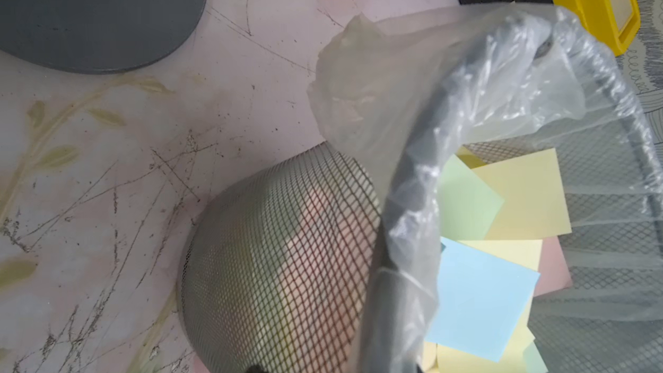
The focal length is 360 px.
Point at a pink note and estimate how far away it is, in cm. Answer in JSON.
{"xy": [556, 278], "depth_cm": 23.0}
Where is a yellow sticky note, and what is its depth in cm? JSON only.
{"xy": [521, 252], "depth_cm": 21.4}
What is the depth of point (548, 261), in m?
0.228
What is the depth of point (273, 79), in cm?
35.9
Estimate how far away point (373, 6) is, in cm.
44.8
